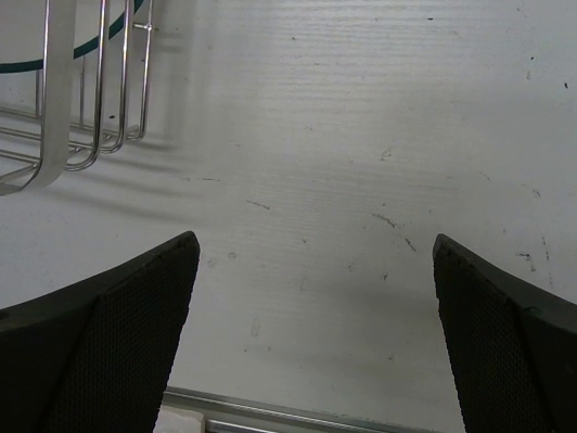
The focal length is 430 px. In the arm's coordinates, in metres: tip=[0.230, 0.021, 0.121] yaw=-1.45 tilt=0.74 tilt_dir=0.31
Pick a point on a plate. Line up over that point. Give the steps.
Plate: pixel (14, 15)
Going straight down, the gripper lands at: (353, 193)
Offset right in the picture ~ -0.221 m
Offset up in the picture ~ 0.109 m
Picture right, in the arm's axes = (cos(yaw), sin(yaw)) = (cos(-1.45), sin(-1.45)) = (0.121, -0.993)
Picture up, in the arm's axes = (-sin(yaw), cos(yaw)) = (0.993, 0.121)
Move = offset right * picture right + offset up * picture up = -0.221 * (0.121, -0.993) + 0.109 * (0.993, 0.121) = (0.081, 0.233) m
Target = tip + move = (0.230, 0.021) + (0.081, 0.233) = (0.311, 0.254) m
Length of the move = sqrt(0.081**2 + 0.233**2) = 0.247 m
Lined up before moving (within 0.02 m)? 0.247 >= 0.02, so no
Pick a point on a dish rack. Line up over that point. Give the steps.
Dish rack: pixel (53, 129)
Going straight down, the gripper lands at: (353, 193)
Offset right in the picture ~ -0.105 m
Offset up in the picture ~ 0.038 m
Picture right, in the arm's axes = (cos(yaw), sin(yaw)) = (cos(-1.45), sin(-1.45)) = (0.121, -0.993)
Picture up, in the arm's axes = (-sin(yaw), cos(yaw)) = (0.993, 0.121)
Move = offset right * picture right + offset up * picture up = -0.105 * (0.121, -0.993) + 0.038 * (0.993, 0.121) = (0.025, 0.109) m
Target = tip + move = (0.230, 0.021) + (0.025, 0.109) = (0.255, 0.130) m
Length of the move = sqrt(0.025**2 + 0.109**2) = 0.112 m
Lined up before moving (within 0.02 m)? 0.112 >= 0.02, so no
